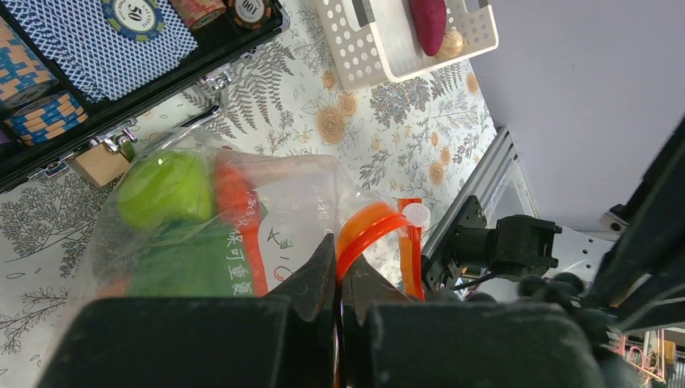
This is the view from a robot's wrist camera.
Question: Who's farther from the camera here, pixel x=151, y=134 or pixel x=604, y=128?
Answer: The more distant is pixel x=604, y=128.

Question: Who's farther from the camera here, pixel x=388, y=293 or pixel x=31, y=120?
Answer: The more distant is pixel x=31, y=120.

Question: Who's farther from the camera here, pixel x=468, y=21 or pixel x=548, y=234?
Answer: The more distant is pixel x=468, y=21.

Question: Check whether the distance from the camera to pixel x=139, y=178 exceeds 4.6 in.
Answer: Yep

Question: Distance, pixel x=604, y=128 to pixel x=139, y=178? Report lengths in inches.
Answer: Around 29.1 in.

